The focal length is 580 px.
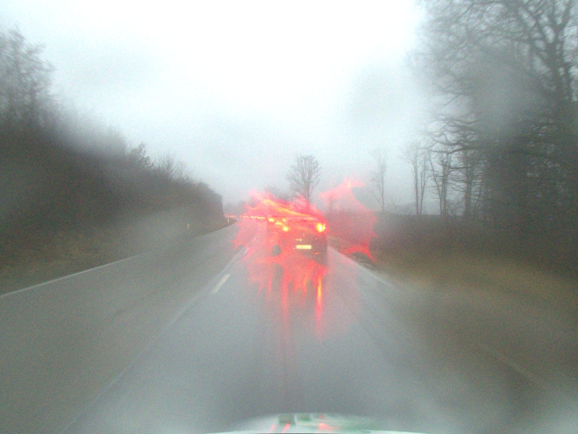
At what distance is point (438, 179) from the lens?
27697 millimetres

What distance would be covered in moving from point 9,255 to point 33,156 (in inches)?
256

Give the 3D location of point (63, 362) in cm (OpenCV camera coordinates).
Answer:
(-236, 145, 615)

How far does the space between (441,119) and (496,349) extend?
2442 centimetres

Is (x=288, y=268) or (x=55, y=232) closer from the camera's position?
(x=288, y=268)

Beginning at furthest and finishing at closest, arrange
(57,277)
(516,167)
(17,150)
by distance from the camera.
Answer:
(17,150) → (516,167) → (57,277)

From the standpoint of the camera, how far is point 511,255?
18485 mm

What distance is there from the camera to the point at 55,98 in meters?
23.9

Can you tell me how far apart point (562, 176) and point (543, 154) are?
4947mm

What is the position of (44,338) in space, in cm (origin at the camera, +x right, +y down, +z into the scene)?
(-310, 147, 745)

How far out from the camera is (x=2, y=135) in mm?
21139

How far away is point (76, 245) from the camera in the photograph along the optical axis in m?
25.0

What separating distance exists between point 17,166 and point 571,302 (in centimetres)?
1865

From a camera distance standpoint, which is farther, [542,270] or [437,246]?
[437,246]

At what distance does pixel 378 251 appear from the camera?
24.2 metres

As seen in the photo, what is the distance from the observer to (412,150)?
102 feet

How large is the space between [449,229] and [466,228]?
87.2 inches

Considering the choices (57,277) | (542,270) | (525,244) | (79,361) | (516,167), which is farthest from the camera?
(516,167)

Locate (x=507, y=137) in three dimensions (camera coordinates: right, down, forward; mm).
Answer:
(10422, -3626, 27736)

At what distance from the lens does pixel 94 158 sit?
31718mm

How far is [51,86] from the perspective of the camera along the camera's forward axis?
24.9 m

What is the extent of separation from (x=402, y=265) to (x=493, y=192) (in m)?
6.90

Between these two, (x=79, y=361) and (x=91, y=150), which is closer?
(x=79, y=361)
